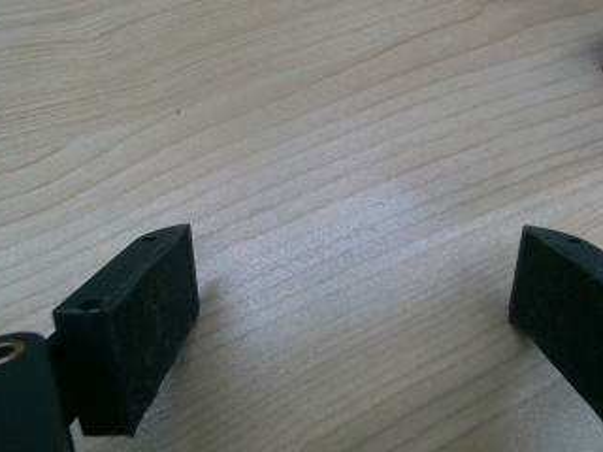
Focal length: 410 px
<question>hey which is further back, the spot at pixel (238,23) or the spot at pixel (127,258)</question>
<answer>spot at pixel (238,23)</answer>
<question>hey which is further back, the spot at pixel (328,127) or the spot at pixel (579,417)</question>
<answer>spot at pixel (328,127)</answer>
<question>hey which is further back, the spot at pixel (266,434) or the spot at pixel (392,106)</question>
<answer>spot at pixel (392,106)</answer>
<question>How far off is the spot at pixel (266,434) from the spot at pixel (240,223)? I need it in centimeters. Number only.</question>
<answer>5.4</answer>
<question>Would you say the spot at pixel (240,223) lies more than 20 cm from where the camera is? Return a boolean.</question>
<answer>false</answer>
